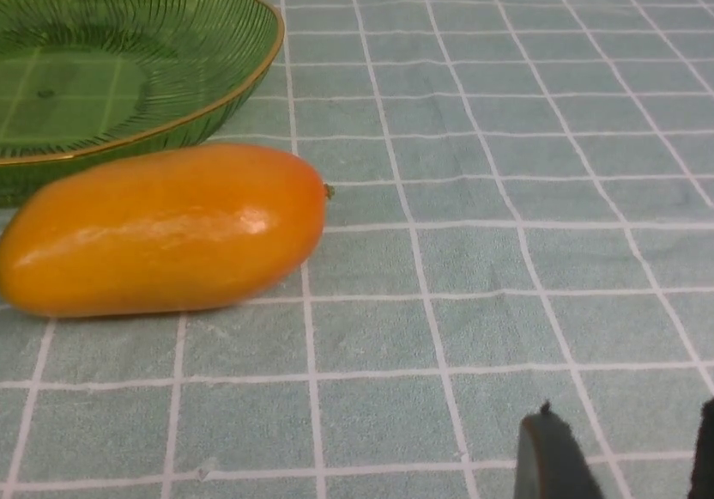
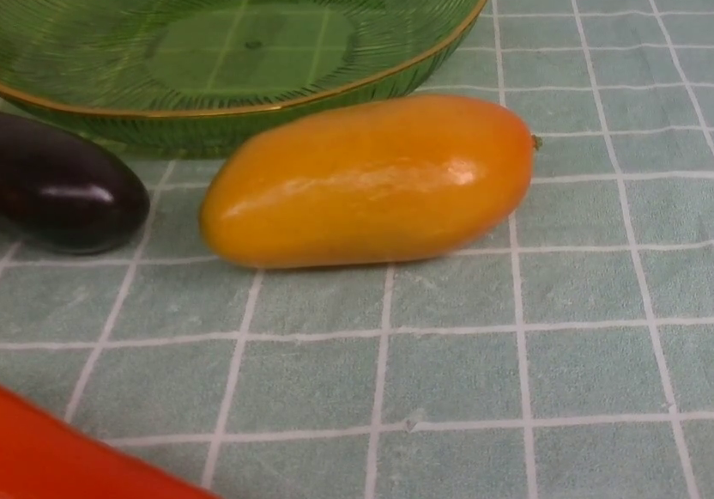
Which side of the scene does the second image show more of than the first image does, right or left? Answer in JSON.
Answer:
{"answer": "left"}
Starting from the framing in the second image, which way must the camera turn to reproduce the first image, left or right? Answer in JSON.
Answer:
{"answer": "right"}
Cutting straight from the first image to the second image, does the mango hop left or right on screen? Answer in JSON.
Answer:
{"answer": "right"}
